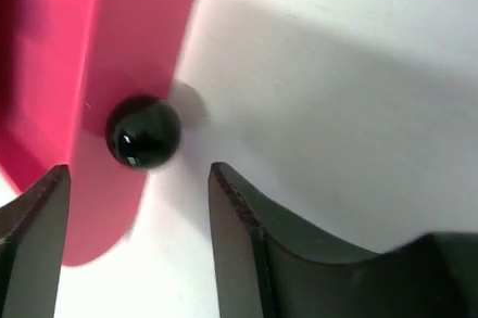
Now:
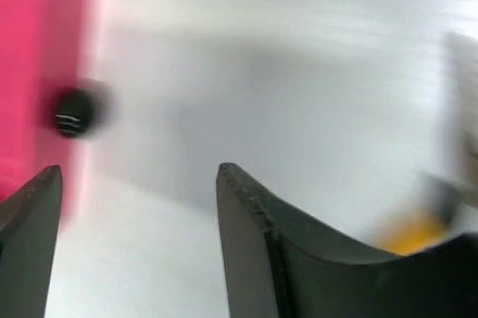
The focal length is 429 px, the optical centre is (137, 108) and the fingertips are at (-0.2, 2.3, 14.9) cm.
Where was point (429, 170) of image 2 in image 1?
out of view
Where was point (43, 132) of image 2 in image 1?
[92, 140]
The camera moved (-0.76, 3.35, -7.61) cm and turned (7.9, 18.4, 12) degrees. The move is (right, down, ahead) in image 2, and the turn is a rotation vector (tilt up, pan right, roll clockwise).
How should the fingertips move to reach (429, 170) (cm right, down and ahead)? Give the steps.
In image 1: out of view, so can't triangulate
Estimated depth ≈ 17.8 cm
Right of the camera ≈ 12.3 cm
Down from the camera ≈ 2.6 cm
From the fingertips = (right, down, depth) - fingertips = (12.3, 2.6, 17.8) - (-0.2, 2.3, 14.9) = (12.5, 0.3, 2.9) cm
Between the fingers? no
